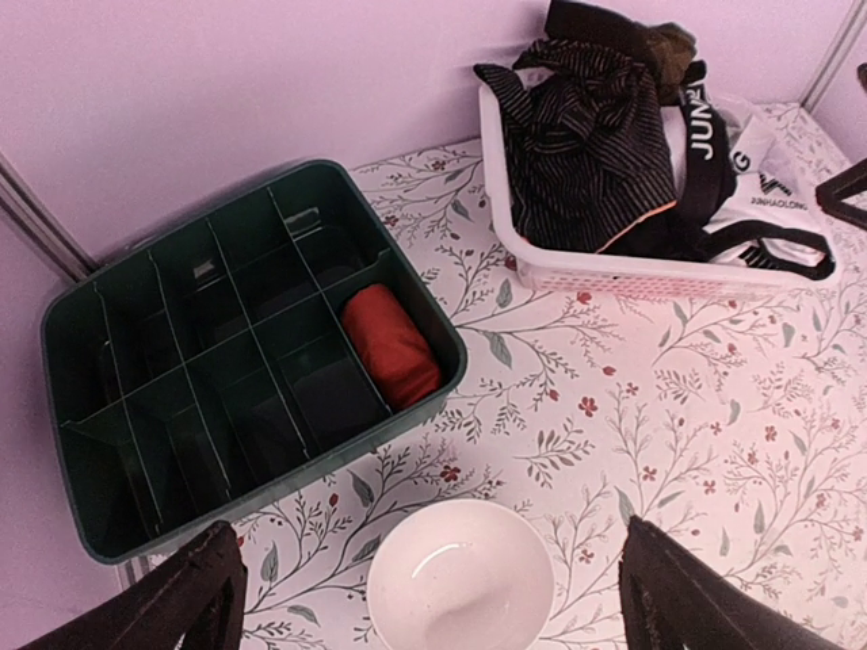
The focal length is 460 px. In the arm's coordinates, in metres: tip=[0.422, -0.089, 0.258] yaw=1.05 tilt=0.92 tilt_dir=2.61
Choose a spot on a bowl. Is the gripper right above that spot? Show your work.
Bowl: pixel (462, 574)
Spot straight below the gripper: (426, 544)
Offset right in the picture ~ 0.026 m
Offset up in the picture ~ -0.023 m
Picture right, in the arm's axes = (cos(yaw), sin(yaw)) = (cos(1.05), sin(1.05)) = (0.498, 0.867)
Picture up, in the arm's axes = (-sin(yaw), cos(yaw)) = (-0.867, 0.498)
Move = offset right * picture right + offset up * picture up = 0.026 * (0.498, 0.867) + (-0.023) * (-0.867, 0.498) = (0.033, 0.011) m
New position = tip + move = (0.422, -0.089) + (0.033, 0.011) = (0.455, -0.078) m
Length of the move = sqrt(0.033**2 + 0.011**2) = 0.035 m
Lined up (within 0.02 m)? 0.035 >= 0.02, so no
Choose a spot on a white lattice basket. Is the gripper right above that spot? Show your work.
White lattice basket: pixel (558, 263)
Spot straight below the gripper: (426, 544)
Offset right in the picture ~ 0.090 m
Offset up in the picture ~ 0.179 m
Picture right, in the arm's axes = (cos(yaw), sin(yaw)) = (cos(1.05), sin(1.05)) = (0.498, 0.867)
Picture up, in the arm's axes = (-sin(yaw), cos(yaw)) = (-0.867, 0.498)
Move = offset right * picture right + offset up * picture up = 0.090 * (0.498, 0.867) + 0.179 * (-0.867, 0.498) = (-0.110, 0.167) m
New position = tip + move = (0.422, -0.089) + (-0.110, 0.167) = (0.312, 0.078) m
Length of the move = sqrt((-0.110)**2 + 0.167**2) = 0.200 m
Lined up (within 0.02 m)? 0.200 >= 0.02, so no
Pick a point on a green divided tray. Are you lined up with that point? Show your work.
Green divided tray: pixel (191, 375)
Spot straight below the gripper: (426, 544)
Offset right in the picture ~ -0.175 m
Offset up in the picture ~ 0.107 m
Picture right, in the arm's axes = (cos(yaw), sin(yaw)) = (cos(1.05), sin(1.05)) = (0.498, 0.867)
Picture up, in the arm's axes = (-sin(yaw), cos(yaw)) = (-0.867, 0.498)
Move = offset right * picture right + offset up * picture up = -0.175 * (0.498, 0.867) + 0.107 * (-0.867, 0.498) = (-0.180, -0.098) m
New position = tip + move = (0.422, -0.089) + (-0.180, -0.098) = (0.242, -0.187) m
Length of the move = sqrt((-0.180)**2 + (-0.098)**2) = 0.205 m
Lined up (within 0.02 m)? 0.205 >= 0.02, so no
